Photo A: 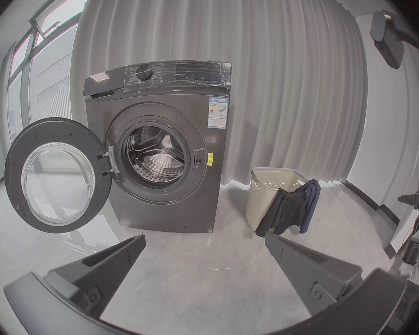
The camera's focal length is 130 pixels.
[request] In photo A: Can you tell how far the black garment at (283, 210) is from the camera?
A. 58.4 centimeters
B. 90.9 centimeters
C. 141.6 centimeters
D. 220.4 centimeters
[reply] A
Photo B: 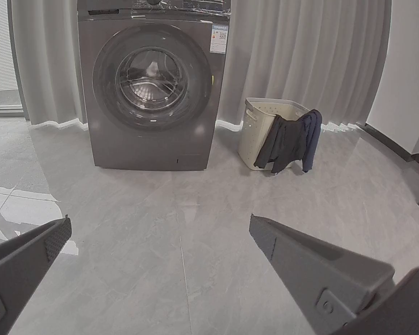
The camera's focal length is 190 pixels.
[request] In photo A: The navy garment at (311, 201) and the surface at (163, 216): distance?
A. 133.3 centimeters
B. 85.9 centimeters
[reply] B
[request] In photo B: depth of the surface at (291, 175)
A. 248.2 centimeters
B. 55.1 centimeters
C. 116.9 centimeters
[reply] C
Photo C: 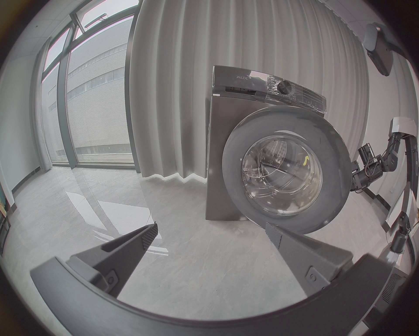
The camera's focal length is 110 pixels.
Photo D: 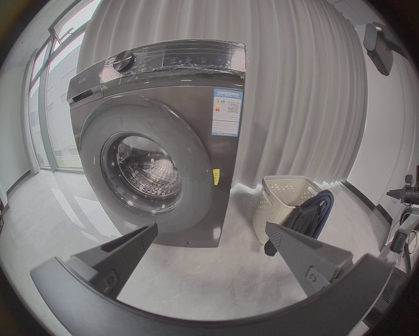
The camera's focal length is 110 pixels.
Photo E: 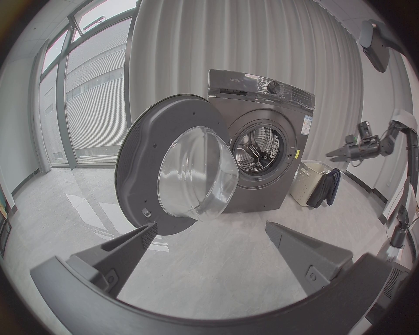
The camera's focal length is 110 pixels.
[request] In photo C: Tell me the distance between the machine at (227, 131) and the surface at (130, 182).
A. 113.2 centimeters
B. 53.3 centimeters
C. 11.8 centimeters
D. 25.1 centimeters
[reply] A
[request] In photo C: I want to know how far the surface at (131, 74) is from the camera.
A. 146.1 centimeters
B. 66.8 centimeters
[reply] B
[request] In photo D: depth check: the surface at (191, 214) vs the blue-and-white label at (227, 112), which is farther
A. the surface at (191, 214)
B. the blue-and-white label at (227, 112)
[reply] A
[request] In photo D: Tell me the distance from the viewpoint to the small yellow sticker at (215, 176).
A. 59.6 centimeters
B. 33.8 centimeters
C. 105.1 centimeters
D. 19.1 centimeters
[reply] B
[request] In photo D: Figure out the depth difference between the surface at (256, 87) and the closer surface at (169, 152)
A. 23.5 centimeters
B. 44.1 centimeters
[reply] B
